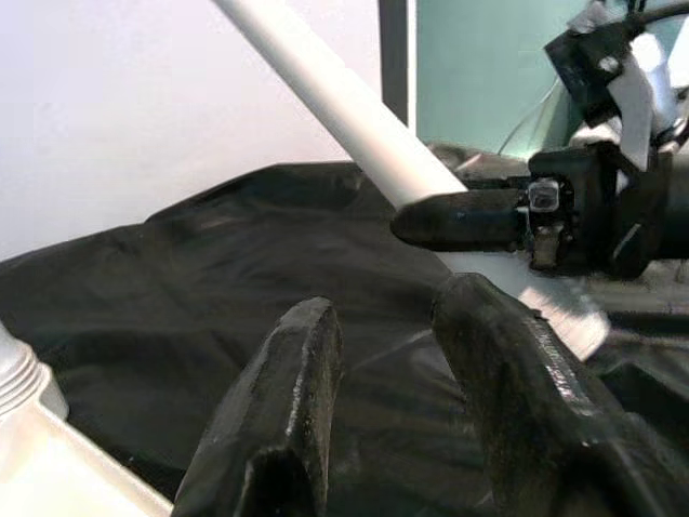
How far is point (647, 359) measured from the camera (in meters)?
0.30

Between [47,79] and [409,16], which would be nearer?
[47,79]

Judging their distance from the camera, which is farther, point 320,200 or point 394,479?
point 320,200

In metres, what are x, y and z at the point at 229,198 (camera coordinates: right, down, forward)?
(-0.145, -0.076, 0.557)

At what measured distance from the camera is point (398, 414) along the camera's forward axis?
275 mm

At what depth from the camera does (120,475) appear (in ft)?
0.76

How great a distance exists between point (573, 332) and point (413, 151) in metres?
0.13

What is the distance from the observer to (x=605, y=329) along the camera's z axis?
8.89 inches

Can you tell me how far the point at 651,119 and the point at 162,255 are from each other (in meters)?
0.43

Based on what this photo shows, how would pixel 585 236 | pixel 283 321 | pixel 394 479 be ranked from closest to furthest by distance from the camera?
pixel 283 321
pixel 585 236
pixel 394 479

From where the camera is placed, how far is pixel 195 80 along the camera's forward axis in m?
0.53

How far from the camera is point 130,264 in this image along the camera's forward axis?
0.45 m

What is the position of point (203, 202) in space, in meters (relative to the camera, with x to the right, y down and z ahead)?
(-0.178, -0.070, 0.555)

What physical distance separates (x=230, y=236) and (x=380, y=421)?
0.29 metres

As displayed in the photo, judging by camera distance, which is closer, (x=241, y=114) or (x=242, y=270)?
(x=242, y=270)

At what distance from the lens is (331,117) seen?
0.27 m

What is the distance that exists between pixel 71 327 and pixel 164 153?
0.25 metres

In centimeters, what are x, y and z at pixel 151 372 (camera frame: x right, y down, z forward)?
(-13.9, 8.2, 31.5)

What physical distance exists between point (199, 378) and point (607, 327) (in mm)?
258

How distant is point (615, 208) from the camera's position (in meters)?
0.19

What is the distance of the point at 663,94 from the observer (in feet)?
0.59

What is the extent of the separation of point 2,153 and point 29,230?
0.08 meters

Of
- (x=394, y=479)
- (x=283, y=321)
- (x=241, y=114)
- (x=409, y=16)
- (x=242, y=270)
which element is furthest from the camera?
(x=409, y=16)
